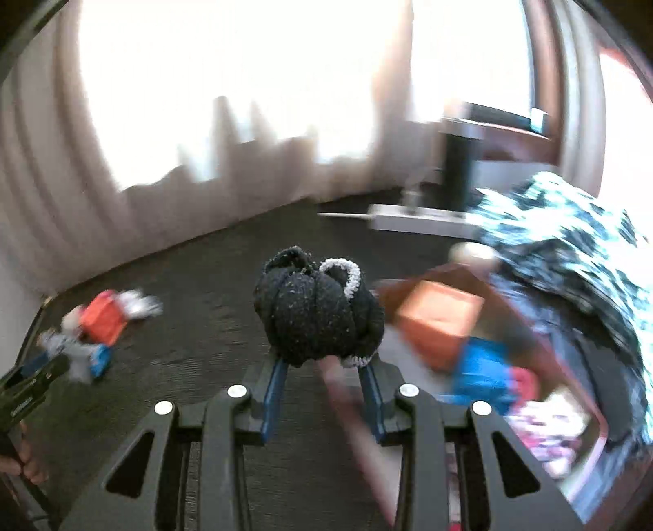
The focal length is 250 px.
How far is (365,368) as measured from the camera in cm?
9.4

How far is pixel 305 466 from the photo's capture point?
158 millimetres

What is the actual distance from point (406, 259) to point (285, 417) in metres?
0.257

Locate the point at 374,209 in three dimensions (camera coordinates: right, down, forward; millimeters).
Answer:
(91, -118, 412)

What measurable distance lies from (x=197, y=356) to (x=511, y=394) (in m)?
0.306

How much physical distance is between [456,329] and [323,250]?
23.7 cm

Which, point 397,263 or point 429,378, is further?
point 397,263

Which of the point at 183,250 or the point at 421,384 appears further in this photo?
the point at 183,250

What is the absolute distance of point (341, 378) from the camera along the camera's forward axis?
6.27 inches

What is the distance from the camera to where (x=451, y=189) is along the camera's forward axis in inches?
14.66

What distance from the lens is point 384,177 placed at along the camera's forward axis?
500 millimetres

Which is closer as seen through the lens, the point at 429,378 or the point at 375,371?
the point at 375,371

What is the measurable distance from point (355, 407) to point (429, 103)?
585mm

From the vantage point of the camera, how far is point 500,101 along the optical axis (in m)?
0.563

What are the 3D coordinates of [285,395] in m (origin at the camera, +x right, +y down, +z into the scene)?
(-0.033, 0.107, 0.211)

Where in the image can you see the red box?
(575, 393)

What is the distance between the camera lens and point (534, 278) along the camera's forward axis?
25.2 centimetres

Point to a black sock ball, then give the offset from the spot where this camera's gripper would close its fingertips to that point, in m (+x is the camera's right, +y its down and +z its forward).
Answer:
[315,315], offset (-0.003, -0.022, -0.030)

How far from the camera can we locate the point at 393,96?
0.350 meters
